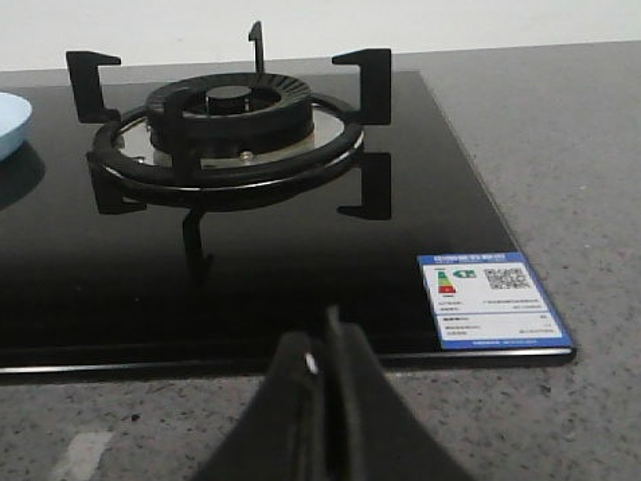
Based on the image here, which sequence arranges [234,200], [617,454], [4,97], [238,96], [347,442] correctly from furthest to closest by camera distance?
[4,97], [238,96], [234,200], [617,454], [347,442]

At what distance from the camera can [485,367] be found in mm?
242

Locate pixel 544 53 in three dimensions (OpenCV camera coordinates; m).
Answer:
(0.221, -0.185, 0.650)

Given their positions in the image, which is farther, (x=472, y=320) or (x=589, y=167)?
(x=589, y=167)

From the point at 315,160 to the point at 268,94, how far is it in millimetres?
95

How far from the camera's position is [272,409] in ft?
0.286

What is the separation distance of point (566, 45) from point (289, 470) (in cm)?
69.2

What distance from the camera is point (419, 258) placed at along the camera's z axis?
29.8cm

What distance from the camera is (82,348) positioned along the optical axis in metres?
0.254

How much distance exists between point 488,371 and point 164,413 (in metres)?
0.114

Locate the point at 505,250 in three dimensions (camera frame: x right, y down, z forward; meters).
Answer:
(0.083, 0.004, 0.300)

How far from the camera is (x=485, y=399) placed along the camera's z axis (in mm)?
229

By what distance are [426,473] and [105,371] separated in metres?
0.194

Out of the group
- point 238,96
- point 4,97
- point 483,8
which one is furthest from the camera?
point 483,8

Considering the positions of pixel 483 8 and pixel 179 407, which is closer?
pixel 179 407

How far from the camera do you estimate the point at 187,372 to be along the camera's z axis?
24.3 centimetres

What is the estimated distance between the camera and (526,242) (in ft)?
1.056

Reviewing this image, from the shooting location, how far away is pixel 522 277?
280 mm

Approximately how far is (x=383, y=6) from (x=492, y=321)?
48.5cm

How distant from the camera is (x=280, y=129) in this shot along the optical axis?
404 mm

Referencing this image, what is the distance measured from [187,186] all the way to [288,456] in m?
0.307

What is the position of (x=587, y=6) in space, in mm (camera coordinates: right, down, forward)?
(267, -234, 657)
